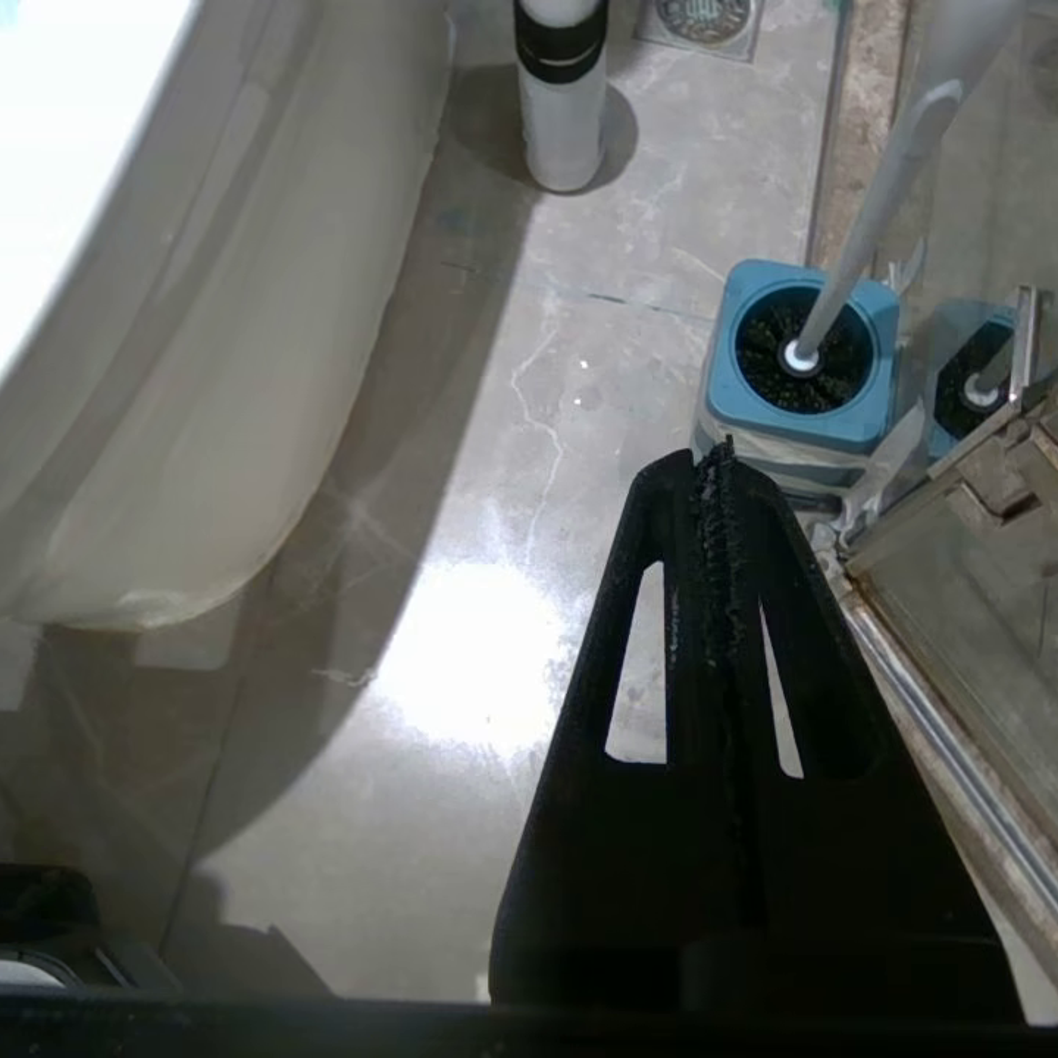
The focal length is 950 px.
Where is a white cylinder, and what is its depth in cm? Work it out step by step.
Pixel: (563, 130)
Edges: (520, 96), (604, 96)
Apparent span = 604 - 520 = 84 px
Actual span: about 5.7 cm
Depth = focal length * actual span / apparent span = 950 * 5.7 / 84 = 64.5 cm
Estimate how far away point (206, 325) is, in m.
0.421
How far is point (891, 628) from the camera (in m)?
0.615
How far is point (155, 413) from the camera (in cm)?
40.7
